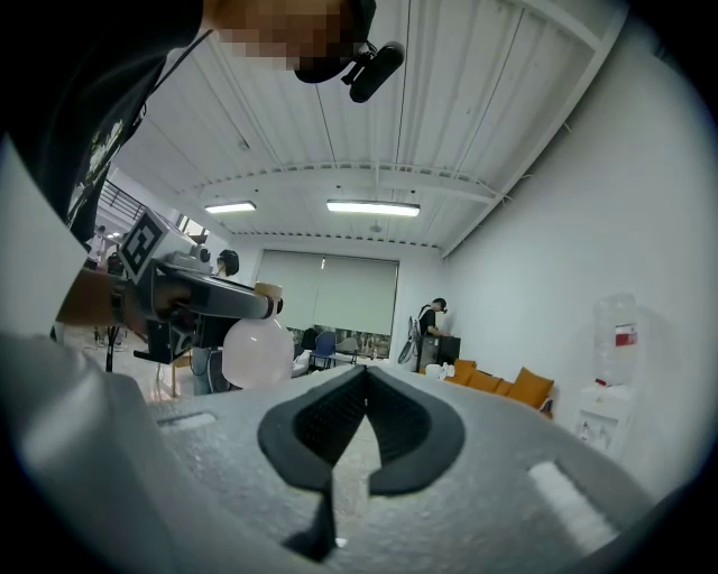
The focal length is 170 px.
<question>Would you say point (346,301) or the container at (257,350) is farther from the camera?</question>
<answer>Point (346,301) lies farther out.</answer>
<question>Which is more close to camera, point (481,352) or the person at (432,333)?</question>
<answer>Should be point (481,352).</answer>
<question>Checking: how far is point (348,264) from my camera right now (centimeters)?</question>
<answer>Maybe 414.5 cm.</answer>
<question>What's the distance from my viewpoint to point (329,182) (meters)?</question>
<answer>2.021 m or so.</answer>
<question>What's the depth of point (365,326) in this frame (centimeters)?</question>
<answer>It's 380.3 cm away.</answer>
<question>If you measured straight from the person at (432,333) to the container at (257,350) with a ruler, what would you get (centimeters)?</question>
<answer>Close to 297.5 cm.</answer>
